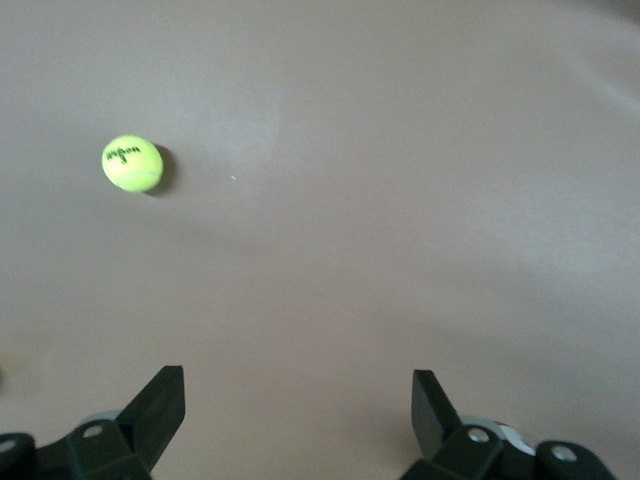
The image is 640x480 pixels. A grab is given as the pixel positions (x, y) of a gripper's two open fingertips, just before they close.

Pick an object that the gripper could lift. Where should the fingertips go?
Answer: [[132, 198], [140, 129]]

